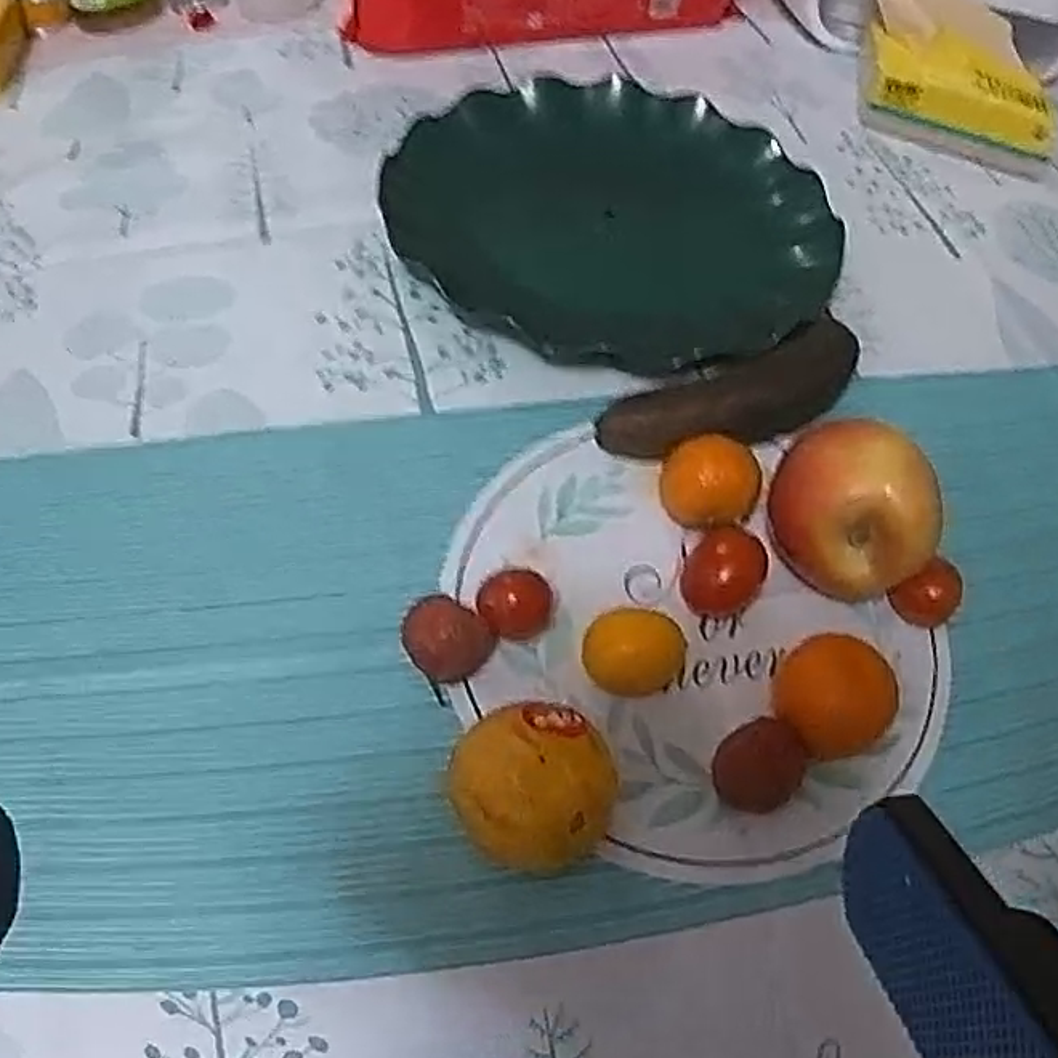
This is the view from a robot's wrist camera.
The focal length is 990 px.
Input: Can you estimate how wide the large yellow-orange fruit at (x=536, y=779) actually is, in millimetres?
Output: Measured across, the large yellow-orange fruit at (x=536, y=779) comes to 56 mm.
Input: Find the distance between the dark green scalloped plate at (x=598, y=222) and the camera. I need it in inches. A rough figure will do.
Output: The z-distance from the camera to the dark green scalloped plate at (x=598, y=222) is 21 in.
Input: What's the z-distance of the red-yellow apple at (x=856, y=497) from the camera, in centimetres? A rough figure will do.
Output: Looking through the camera, the red-yellow apple at (x=856, y=497) is about 37 cm away.
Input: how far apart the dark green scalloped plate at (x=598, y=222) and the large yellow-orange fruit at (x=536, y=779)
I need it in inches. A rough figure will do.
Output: From the dark green scalloped plate at (x=598, y=222) to the large yellow-orange fruit at (x=536, y=779) it is 13 in.
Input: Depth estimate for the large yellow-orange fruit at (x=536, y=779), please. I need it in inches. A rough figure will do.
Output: The large yellow-orange fruit at (x=536, y=779) appears at a camera distance of 12 in.
